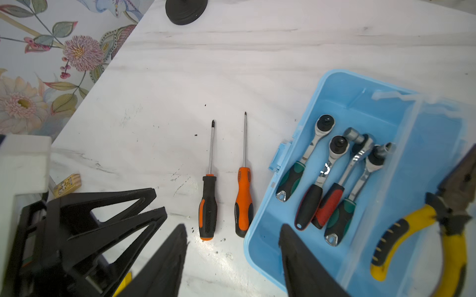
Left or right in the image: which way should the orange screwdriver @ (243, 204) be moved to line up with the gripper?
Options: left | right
left
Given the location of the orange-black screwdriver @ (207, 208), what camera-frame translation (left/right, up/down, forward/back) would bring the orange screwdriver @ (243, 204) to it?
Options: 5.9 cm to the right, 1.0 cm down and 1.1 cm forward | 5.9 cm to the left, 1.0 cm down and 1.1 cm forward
5.9 cm to the left, 1.0 cm down and 1.1 cm forward
